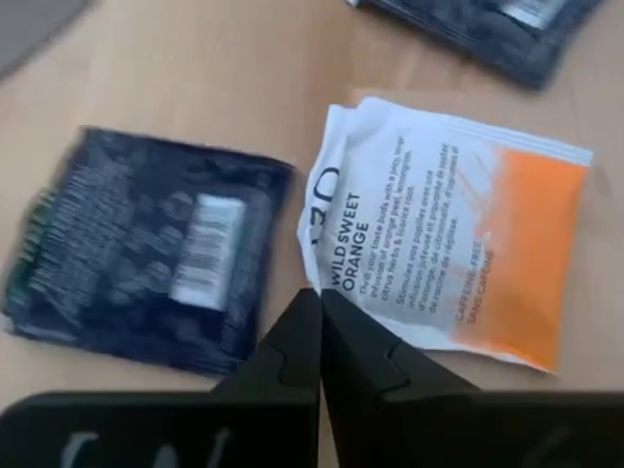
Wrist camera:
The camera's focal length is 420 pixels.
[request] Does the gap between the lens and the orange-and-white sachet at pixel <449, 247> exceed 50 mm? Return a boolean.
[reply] True
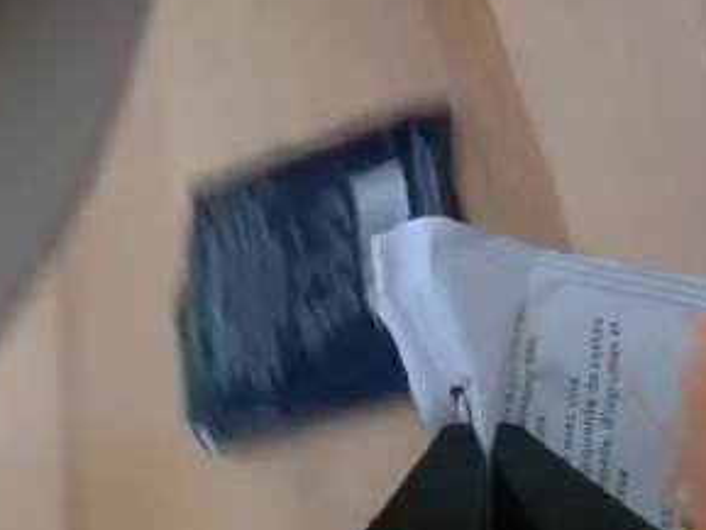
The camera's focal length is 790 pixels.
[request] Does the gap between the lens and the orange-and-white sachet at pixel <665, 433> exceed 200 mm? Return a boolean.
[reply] False
